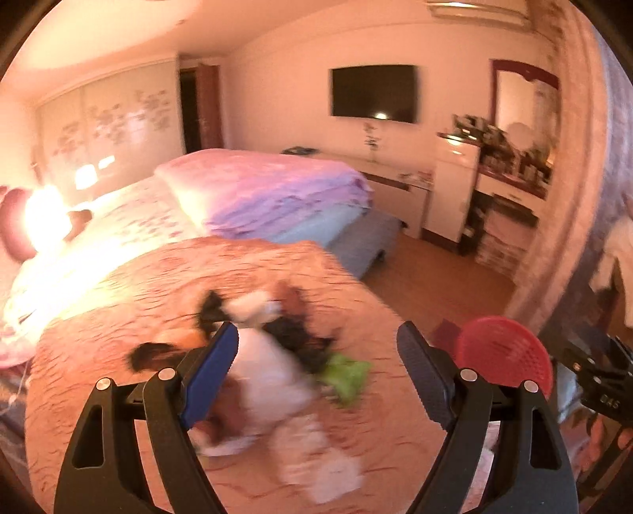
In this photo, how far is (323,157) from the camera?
2260 mm

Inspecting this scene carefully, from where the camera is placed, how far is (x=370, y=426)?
192 mm

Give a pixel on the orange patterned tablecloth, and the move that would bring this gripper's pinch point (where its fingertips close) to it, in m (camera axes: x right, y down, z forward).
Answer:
(118,316), offset (-0.313, 0.050, 0.154)

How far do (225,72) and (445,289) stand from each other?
15.184 feet

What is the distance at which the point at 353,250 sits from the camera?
42.90 inches

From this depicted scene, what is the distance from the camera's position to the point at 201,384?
0.070 m

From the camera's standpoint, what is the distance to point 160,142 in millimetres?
2691

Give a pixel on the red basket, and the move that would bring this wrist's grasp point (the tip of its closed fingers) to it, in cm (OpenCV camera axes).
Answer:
(502, 355), offset (36.8, 14.8, 22.2)

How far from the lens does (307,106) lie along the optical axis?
2.379 metres

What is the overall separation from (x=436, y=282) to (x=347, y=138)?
67.69 inches

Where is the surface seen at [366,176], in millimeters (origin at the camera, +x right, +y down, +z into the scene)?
(395, -682, 1810)

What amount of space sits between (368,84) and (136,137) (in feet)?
10.112

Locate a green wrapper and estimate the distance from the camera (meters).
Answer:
[348, 378], 0.220 meters

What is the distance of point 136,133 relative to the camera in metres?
2.364

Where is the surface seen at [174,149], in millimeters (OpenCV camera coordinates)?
(-2108, -1692, 2887)

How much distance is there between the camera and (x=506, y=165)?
1.150 meters

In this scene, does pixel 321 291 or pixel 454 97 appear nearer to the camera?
pixel 321 291

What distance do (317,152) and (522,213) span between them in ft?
6.819

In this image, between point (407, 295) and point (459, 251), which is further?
point (459, 251)

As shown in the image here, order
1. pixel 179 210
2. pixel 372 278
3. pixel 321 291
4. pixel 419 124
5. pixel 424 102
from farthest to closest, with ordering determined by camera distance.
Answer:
pixel 419 124
pixel 424 102
pixel 372 278
pixel 179 210
pixel 321 291
